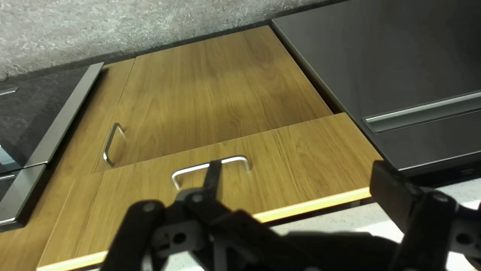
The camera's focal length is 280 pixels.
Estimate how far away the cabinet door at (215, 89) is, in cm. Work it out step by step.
Physical size ~ 42.8 cm
Endpoints: (115, 114), (300, 69)
Size in pixels = sqrt((300 - 115)**2 + (114 - 69)**2) = 190 px
Distance = focal length * physical size / size in pixels = 280 * 42.8 / 190 = 63.1 cm
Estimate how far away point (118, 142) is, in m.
0.538
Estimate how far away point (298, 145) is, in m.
0.386
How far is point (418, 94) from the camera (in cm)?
47.4
